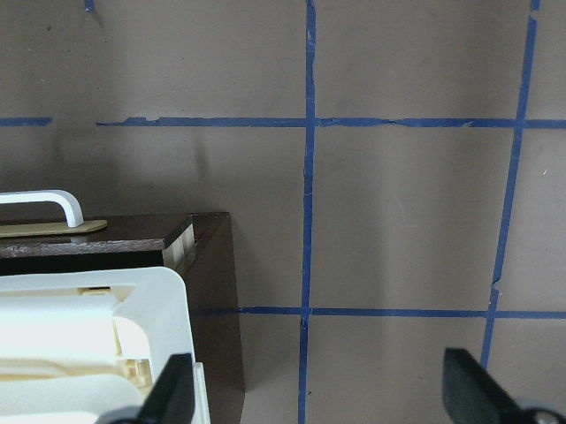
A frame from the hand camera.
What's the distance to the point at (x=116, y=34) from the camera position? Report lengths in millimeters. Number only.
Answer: 457
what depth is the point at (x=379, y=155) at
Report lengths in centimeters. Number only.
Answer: 48.0
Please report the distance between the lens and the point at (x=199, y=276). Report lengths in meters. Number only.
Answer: 0.350
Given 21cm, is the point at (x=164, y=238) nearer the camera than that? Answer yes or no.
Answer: no
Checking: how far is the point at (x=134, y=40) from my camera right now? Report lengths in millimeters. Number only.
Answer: 458
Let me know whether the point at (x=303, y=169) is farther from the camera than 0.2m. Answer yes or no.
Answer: yes
